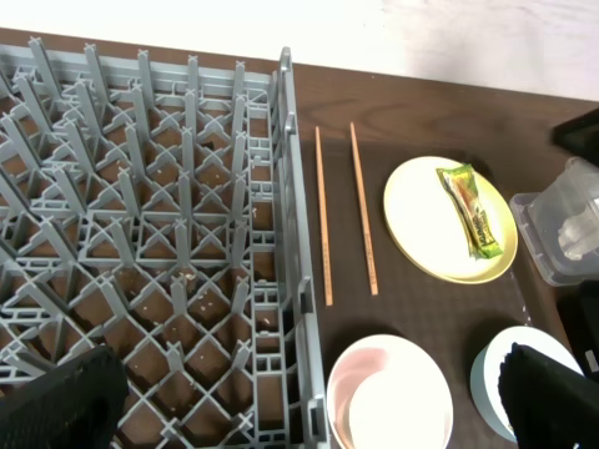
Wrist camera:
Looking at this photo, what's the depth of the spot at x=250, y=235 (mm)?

445 millimetres

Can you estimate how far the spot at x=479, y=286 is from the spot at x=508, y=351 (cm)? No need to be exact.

10 centimetres

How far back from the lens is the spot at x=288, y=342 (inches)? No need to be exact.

16 inches

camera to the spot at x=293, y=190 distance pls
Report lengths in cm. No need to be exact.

39 centimetres

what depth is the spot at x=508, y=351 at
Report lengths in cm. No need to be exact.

41 centimetres

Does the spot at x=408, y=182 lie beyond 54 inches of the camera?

no

